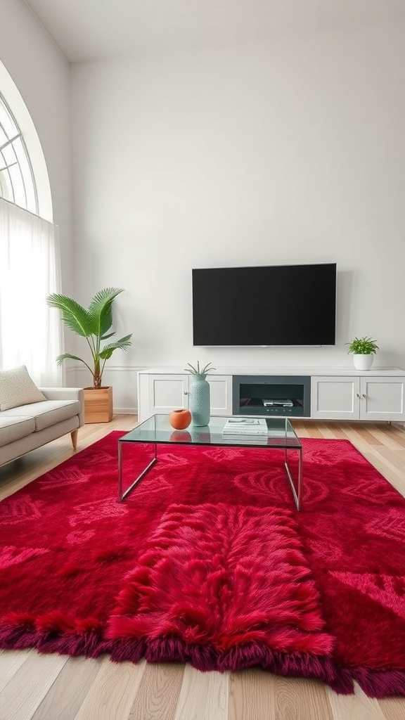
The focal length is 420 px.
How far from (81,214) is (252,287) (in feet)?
7.32

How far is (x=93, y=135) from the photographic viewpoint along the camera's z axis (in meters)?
4.89

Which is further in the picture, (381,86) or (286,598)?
(381,86)

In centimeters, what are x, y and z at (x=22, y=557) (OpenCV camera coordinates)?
(-72, 79, 167)

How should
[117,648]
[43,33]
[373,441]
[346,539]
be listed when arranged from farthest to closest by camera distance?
1. [43,33]
2. [373,441]
3. [346,539]
4. [117,648]

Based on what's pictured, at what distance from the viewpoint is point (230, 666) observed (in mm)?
1127

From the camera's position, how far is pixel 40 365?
429 cm

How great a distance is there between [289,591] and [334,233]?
3.91 m

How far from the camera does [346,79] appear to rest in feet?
14.5

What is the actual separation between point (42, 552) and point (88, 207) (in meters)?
4.18

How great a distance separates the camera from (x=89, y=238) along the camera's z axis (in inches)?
195

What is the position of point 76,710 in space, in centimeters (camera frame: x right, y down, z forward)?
(-30, 85, 102)

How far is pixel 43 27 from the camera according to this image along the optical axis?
4.35 meters

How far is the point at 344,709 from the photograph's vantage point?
3.32 feet

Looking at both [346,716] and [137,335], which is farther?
[137,335]

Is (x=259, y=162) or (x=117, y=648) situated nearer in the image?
(x=117, y=648)

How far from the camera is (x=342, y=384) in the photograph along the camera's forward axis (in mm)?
4082

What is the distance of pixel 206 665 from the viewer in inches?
44.6

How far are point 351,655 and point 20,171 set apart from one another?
4.87m

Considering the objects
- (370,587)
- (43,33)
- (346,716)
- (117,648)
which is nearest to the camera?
(346,716)

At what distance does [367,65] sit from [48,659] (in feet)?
17.9

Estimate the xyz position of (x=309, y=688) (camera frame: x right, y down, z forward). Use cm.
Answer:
(27, 83, 107)

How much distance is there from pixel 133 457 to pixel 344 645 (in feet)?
7.02
